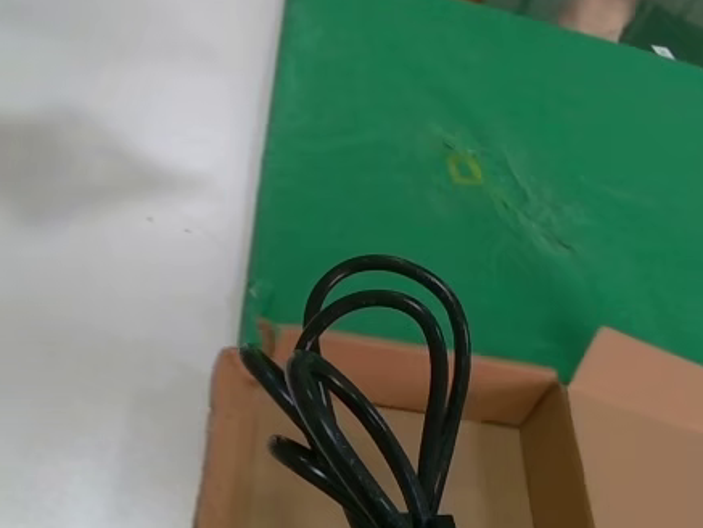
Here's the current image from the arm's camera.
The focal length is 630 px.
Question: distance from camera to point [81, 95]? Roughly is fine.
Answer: 20 in

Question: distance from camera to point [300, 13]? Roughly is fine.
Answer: 25 in

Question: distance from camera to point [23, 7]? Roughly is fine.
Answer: 22 in

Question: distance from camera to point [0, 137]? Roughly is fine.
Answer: 18 in

